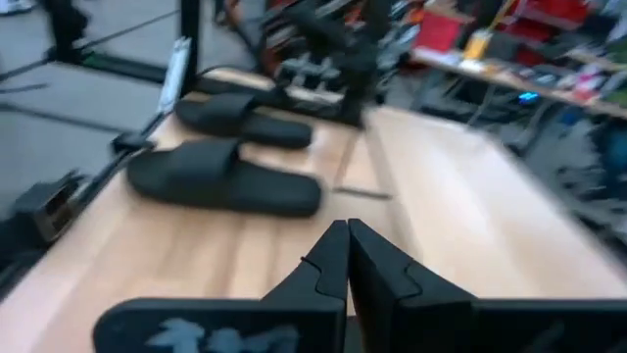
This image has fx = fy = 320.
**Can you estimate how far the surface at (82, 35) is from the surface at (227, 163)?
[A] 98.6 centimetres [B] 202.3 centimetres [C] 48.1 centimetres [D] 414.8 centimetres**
C

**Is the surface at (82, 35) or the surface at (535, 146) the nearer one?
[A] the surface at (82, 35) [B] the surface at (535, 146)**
A

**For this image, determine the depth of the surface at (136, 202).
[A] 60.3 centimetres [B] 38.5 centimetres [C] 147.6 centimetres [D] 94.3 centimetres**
B

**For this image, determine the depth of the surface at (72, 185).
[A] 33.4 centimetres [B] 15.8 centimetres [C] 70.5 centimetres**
A

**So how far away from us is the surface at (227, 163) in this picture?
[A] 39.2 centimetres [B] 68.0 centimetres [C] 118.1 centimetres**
A

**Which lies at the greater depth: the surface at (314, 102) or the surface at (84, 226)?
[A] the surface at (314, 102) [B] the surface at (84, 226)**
A

